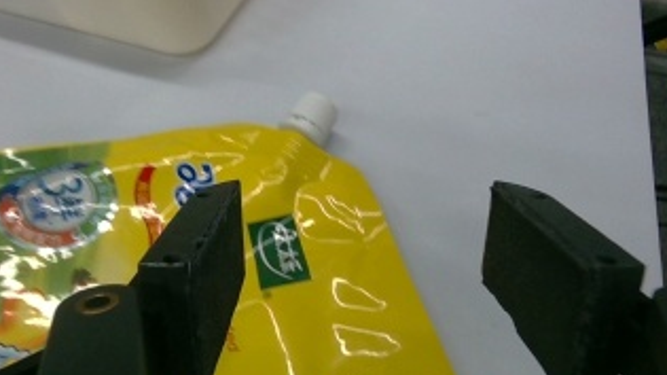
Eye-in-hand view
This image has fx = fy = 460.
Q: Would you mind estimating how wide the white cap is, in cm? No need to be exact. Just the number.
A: 2
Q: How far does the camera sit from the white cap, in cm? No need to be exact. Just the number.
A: 20
